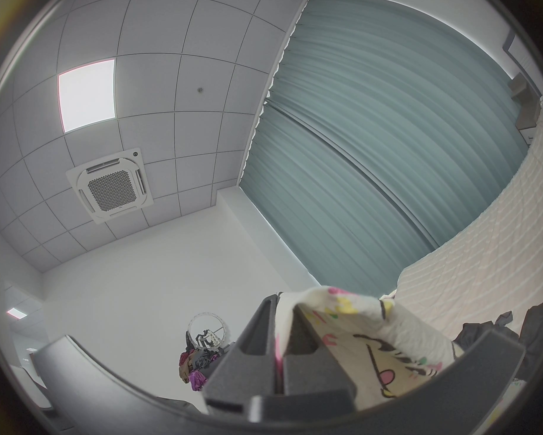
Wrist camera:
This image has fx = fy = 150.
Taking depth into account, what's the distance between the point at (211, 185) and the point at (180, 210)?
Around 71.7 centimeters, point to point.
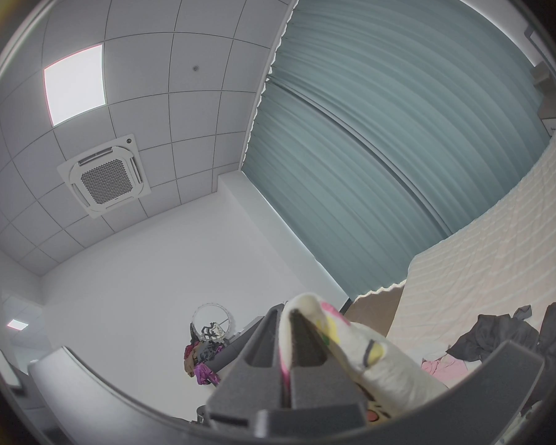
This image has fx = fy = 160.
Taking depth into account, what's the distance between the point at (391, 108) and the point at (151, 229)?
Around 327.1 centimeters, point to point.
